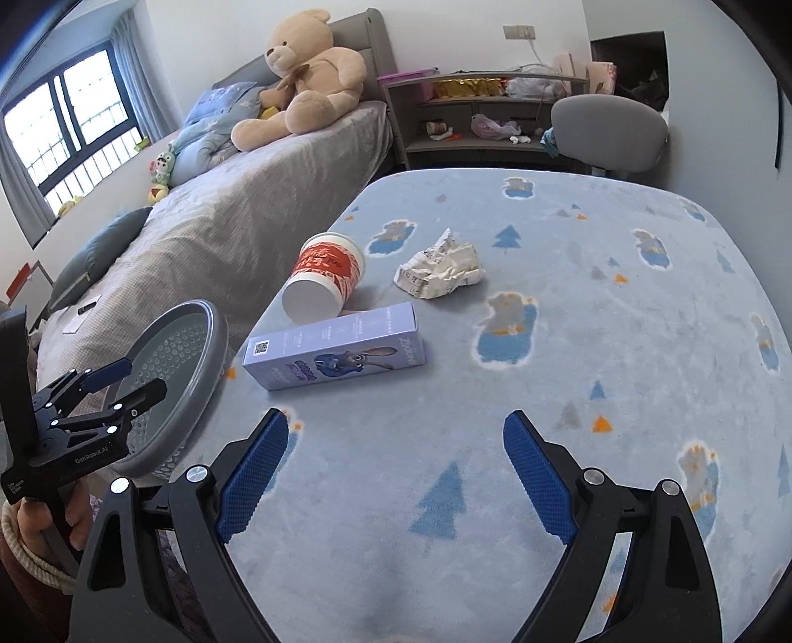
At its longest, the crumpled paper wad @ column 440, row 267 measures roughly 7.8 centimetres.
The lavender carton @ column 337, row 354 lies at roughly 22.9 centimetres from the camera.
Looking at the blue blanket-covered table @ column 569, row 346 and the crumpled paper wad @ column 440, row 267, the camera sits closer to the blue blanket-covered table.
